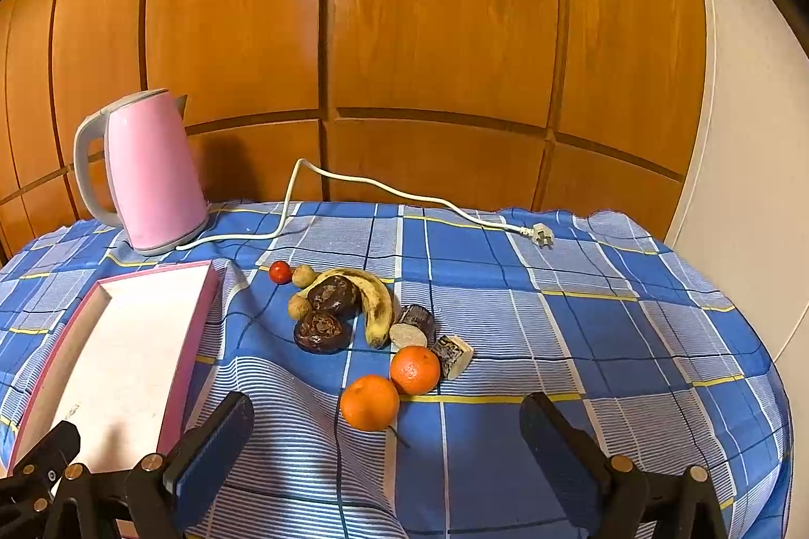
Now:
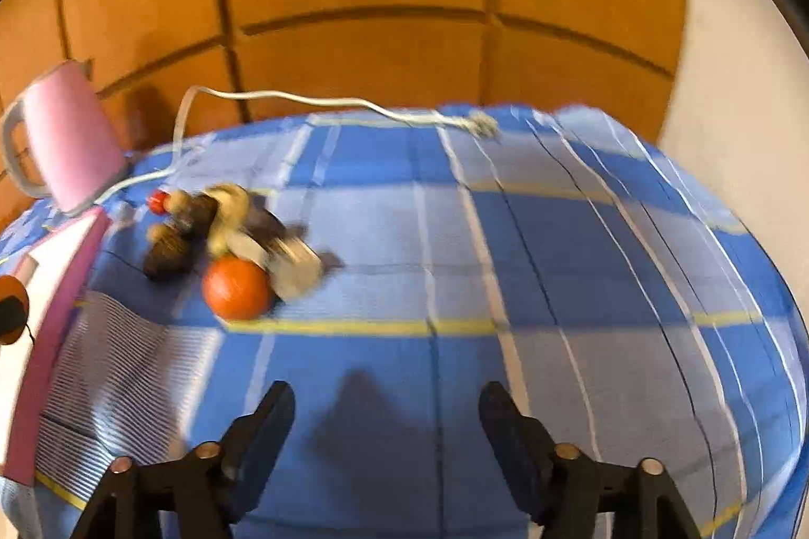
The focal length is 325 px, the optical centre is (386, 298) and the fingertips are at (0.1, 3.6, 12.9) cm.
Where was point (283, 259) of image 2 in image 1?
[455, 350]
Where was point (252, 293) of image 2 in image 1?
[434, 374]
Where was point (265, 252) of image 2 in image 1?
[429, 342]
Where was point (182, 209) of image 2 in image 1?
[316, 285]
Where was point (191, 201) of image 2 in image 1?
[329, 281]
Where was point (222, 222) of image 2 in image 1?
[372, 308]
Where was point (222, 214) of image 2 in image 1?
[369, 301]
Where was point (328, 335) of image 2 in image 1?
[484, 404]
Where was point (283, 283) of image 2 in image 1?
[451, 368]
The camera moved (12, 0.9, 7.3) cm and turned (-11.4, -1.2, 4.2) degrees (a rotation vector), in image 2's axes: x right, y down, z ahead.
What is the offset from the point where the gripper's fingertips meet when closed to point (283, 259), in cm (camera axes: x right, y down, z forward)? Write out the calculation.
In image 1: (455, 350)
Lens distortion: small
Without the rotation = (455, 350) rotated by (11.4, 1.2, -4.2) degrees = (463, 280)
Shift in x = 463 - 283 = 180 px
Pixels from centre = 463 - 386 = 77 px
Depth = (focal length × move right - pixels from centre × move ahead) / shift = (325 × 12 - 77 × 7.3) / 180 = (3900 - 562.1) / 180 = 3337.9 / 180 = 18.5 cm
Right of the camera ≈ -6.1 cm
Down from the camera ≈ -2.3 cm
From the fingertips = (right, down, depth) - fingertips = (-6.1, -2.3, 18.5) - (0.1, 3.6, 12.9) = (-6.2, -5.9, 5.6) cm
Is that point where the fingertips would close? no
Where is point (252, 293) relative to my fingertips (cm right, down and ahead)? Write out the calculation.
In image 1: (434, 374)
Lens distortion: small
Without the rotation = (434, 374) rotated by (11.4, 1.2, -4.2) degrees = (443, 304)
Shift in x = 443 - 252 = 191 px
Pixels from centre = 443 - 386 = 57 px
Depth = (focal length × move right - pixels from centre × move ahead) / shift = (325 × 12 - 57 × 7.3) / 191 = (3900 - 416.1) / 191 = 3483.9 / 191 = 18.2 cm
Right of the camera ≈ -8.0 cm
Down from the camera ≈ -0.3 cm
From the fingertips = (right, down, depth) - fingertips = (-8.0, -0.3, 18.2) - (0.1, 3.6, 12.9) = (-8.1, -3.9, 5.3) cm
Is that point where the fingertips would close? no
